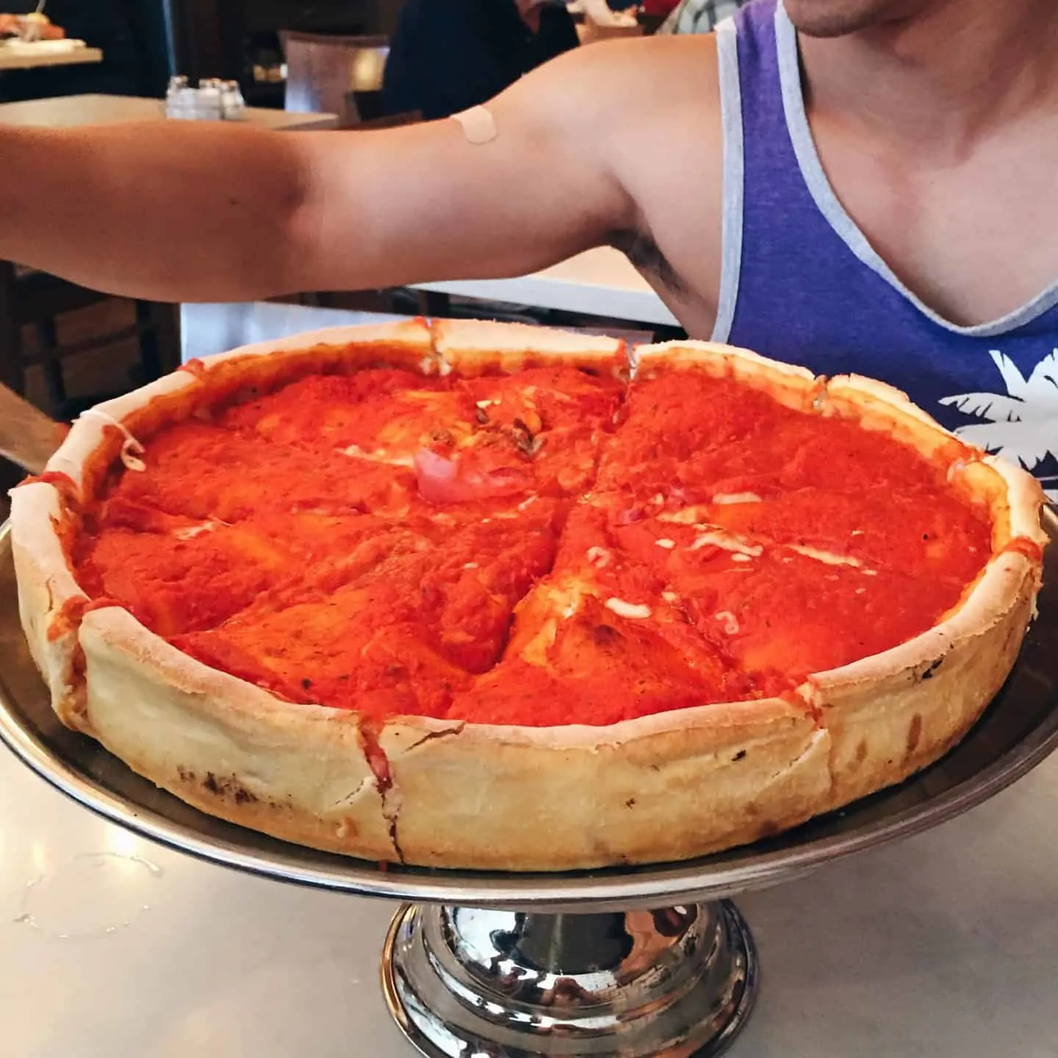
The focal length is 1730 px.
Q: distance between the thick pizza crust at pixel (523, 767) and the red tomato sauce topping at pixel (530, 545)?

Approx. 0.138 meters

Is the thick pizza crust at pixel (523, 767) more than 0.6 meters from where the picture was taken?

No

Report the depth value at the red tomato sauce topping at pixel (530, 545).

Approx. 0.602 meters

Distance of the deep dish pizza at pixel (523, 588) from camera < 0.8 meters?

Yes

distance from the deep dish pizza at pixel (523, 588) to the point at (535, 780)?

Approx. 0.120 meters

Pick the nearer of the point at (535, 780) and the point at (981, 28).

The point at (535, 780)

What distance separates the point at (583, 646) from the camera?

Approx. 0.536 meters

